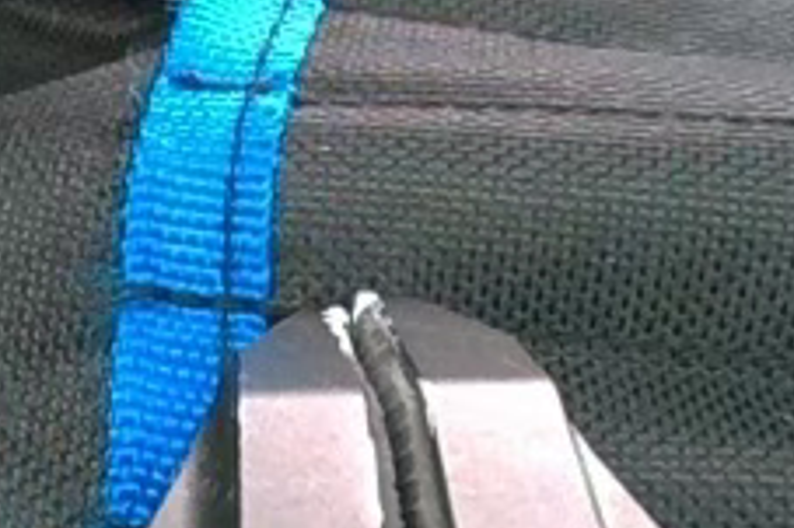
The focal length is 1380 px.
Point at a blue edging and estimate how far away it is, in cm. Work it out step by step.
Position in the image: (197, 267)
Edge pixels: (142, 120), (282, 150)
Size in pixels = √((282 - 142)² + (150 - 120)²) = 143 px
True size ≈ 1.2 cm
Depth = focal length × true size / size in pixels = 1380 × 1.2 / 143 = 11.6 cm
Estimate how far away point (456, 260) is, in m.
0.11
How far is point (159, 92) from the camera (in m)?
0.12
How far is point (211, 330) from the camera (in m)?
0.11
